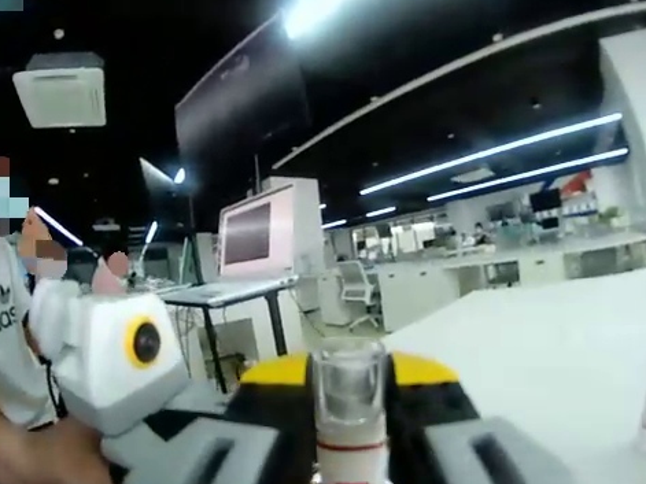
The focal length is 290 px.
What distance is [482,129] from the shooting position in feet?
11.375

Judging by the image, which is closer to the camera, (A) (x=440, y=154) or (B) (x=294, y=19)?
(B) (x=294, y=19)

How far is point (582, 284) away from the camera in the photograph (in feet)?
2.116

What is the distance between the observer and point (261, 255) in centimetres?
75.6

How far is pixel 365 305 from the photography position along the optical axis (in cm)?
336.0

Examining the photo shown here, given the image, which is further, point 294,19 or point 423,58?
point 423,58

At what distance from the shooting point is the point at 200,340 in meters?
1.609

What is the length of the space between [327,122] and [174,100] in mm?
1927

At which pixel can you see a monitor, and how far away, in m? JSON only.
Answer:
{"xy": [254, 231], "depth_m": 0.793}

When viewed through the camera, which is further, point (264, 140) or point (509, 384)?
point (264, 140)

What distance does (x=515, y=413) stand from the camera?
235 millimetres

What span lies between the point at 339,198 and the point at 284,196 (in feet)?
15.341

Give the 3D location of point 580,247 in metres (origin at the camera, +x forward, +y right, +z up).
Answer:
(1.689, 2.134, -0.073)

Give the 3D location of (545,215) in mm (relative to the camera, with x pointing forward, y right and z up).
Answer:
(3612, 3546, 389)

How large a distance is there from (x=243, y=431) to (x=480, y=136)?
459.7 cm

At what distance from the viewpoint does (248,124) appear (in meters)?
0.693

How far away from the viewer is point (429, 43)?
6.612 ft

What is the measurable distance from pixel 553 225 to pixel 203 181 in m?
4.804
